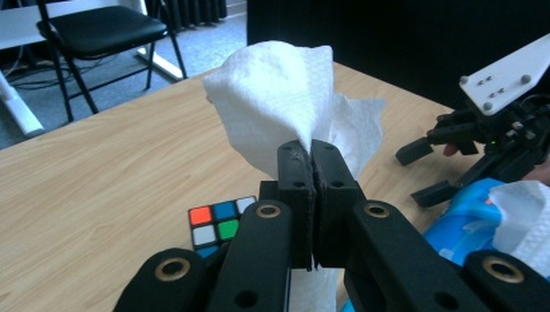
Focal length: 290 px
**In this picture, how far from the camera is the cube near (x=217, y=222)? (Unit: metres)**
0.223 metres from the camera.

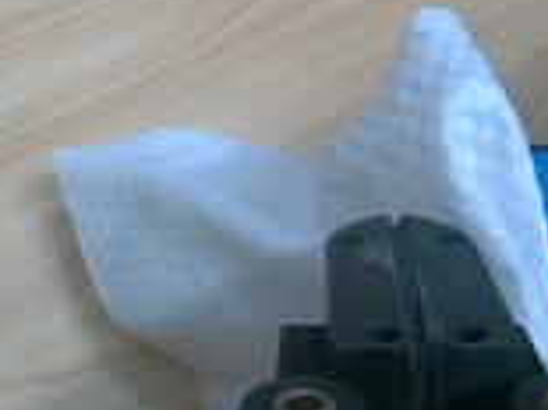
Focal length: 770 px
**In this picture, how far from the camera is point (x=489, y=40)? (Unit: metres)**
0.225 metres from the camera.

